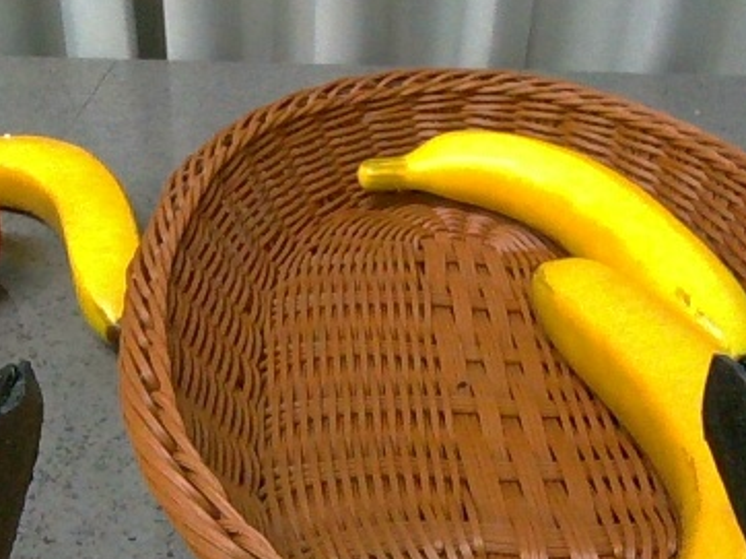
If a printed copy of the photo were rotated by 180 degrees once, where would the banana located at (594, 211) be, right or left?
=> left
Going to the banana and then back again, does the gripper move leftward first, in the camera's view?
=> no
